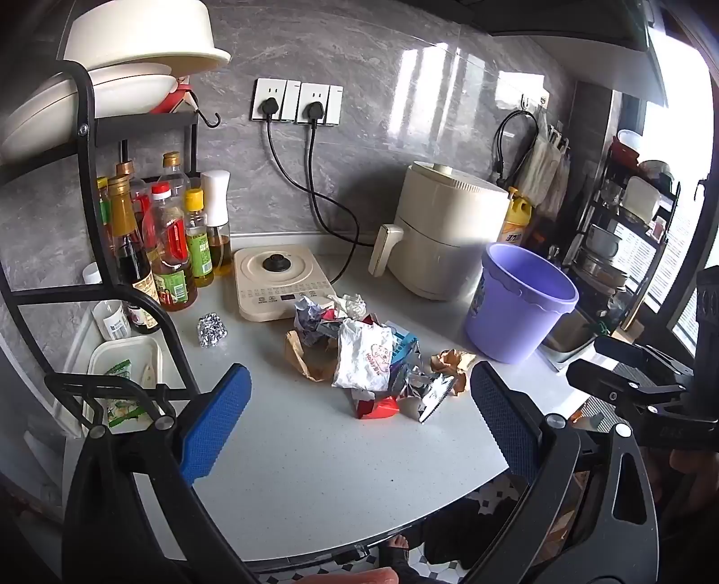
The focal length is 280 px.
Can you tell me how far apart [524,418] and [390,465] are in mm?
259

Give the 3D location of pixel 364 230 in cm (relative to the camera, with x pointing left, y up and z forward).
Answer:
(-1.4, 14.1, 67.1)

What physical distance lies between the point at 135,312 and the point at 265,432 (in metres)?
0.268

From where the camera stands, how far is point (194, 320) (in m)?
0.399

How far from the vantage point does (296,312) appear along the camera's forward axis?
1.324ft

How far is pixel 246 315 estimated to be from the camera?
0.405 meters

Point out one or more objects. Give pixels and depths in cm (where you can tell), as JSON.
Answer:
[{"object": "purple bucket", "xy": [521, 301], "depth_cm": 35.3}, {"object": "silver foil packet", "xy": [427, 391], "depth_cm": 32.5}, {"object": "induction hob", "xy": [281, 281], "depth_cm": 48.5}, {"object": "red wrapper", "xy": [380, 408], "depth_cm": 30.5}, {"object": "cream air fryer", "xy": [445, 225], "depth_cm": 46.7}, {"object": "black dish rack", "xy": [86, 148]}]

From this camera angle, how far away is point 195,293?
0.435 m

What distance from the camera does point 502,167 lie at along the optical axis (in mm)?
677

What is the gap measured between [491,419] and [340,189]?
574 millimetres

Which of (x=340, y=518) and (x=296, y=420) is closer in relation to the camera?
(x=340, y=518)

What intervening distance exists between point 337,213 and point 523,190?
0.569 m

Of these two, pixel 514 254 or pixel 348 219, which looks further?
pixel 348 219

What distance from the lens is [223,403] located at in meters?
0.086

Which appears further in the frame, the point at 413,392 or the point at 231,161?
the point at 231,161

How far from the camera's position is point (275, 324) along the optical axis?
16.97 inches

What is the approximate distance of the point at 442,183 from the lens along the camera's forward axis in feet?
1.462

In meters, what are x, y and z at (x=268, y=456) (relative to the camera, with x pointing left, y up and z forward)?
(0.100, -0.187, 0.254)
